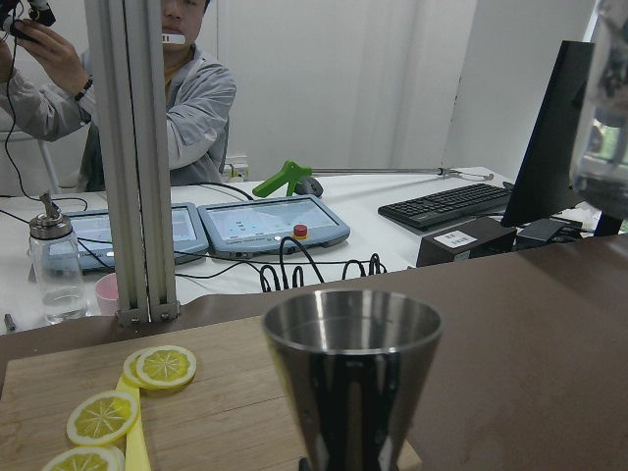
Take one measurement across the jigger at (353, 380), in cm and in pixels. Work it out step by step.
Physical size ≈ 3.2 cm
Opposite edges: (282, 380), (424, 380)
Size in pixels = 424 − 282 = 142 px
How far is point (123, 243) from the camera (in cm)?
49.1
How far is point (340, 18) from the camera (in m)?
2.49
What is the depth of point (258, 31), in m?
2.36
